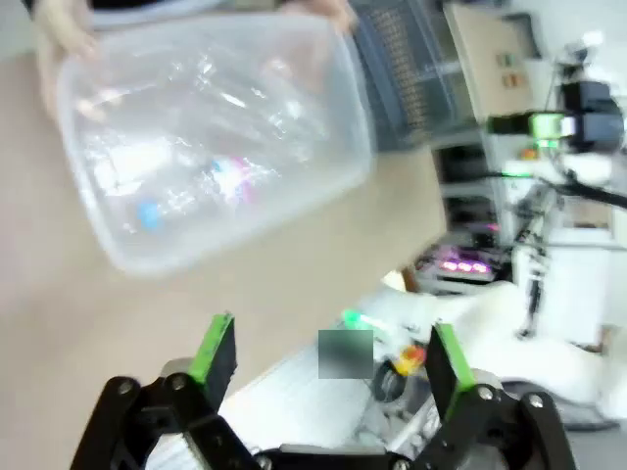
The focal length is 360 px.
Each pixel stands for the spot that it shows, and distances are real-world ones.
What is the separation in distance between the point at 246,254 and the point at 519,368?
605 mm

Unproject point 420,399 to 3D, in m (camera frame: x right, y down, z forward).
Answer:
(0.339, 0.502, 1.012)

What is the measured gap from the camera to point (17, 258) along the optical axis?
32.6 cm

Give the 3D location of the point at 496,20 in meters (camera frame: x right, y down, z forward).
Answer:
(1.047, -1.261, 1.564)

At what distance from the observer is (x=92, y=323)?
1.284 feet

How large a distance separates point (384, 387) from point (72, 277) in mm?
876

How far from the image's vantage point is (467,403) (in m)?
0.089

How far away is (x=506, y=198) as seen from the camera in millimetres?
1636

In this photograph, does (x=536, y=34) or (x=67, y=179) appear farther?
(x=536, y=34)

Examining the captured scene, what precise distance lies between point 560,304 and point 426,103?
140.2 cm

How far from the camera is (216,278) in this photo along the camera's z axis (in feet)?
1.661

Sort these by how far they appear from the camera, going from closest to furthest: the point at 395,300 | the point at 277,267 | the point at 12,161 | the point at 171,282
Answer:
the point at 12,161 < the point at 171,282 < the point at 277,267 < the point at 395,300

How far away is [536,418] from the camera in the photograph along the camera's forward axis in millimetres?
76

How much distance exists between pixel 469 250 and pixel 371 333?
4.599 feet

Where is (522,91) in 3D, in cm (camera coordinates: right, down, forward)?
(128.2, -91.1, 177.9)

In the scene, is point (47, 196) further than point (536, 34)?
No

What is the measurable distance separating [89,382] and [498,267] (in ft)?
7.698

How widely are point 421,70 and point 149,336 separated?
2.410ft

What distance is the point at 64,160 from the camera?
360 millimetres

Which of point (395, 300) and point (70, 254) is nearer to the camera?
point (70, 254)

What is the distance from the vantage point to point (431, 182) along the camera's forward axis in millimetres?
847

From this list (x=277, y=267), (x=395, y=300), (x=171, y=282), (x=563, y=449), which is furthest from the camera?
(x=395, y=300)

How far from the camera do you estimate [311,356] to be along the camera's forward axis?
0.823m
